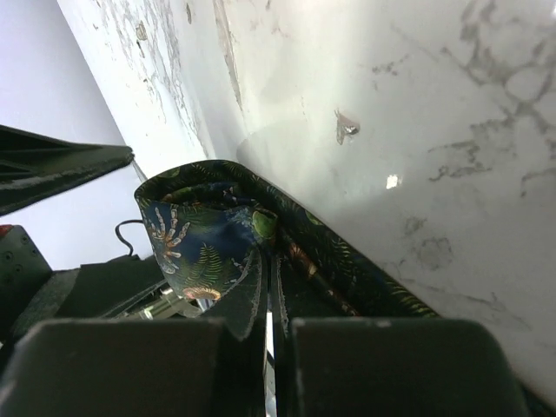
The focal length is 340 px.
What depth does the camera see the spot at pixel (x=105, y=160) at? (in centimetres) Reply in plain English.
The depth is 15 cm.
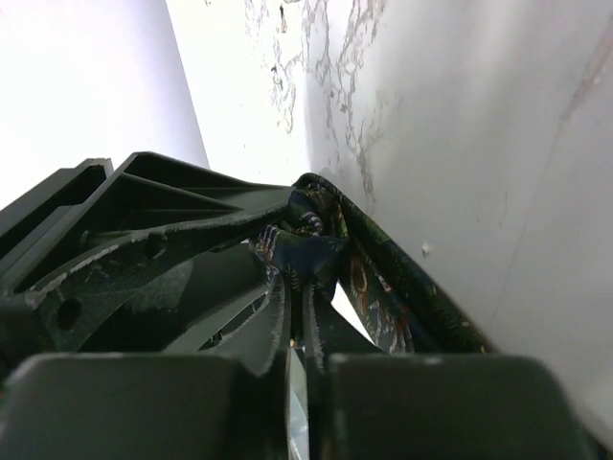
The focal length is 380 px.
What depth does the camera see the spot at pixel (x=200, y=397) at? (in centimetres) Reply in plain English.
The depth is 3 cm.
